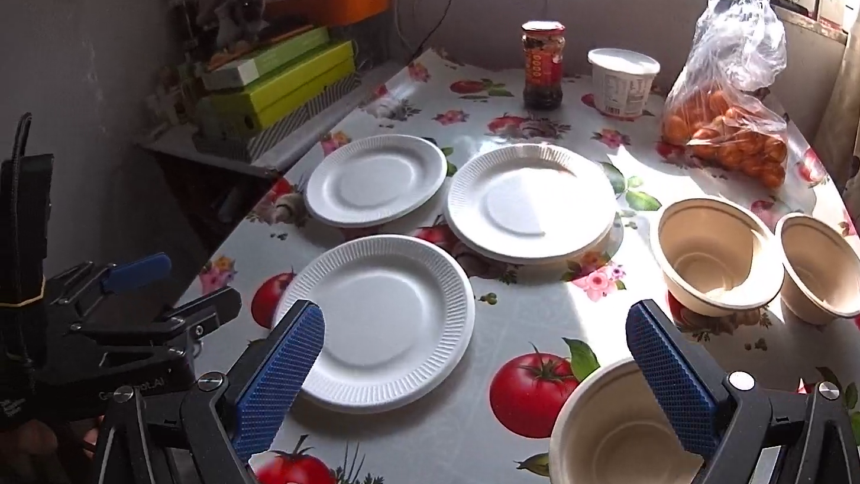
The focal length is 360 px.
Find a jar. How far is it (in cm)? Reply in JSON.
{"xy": [543, 37], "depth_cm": 49.3}
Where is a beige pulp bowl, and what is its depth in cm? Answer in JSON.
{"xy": [717, 256], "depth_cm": 28.5}
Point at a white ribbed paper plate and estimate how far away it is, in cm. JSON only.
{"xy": [395, 302], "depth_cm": 29.4}
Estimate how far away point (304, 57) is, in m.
0.603
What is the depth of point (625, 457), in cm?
17.4
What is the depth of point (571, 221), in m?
0.351
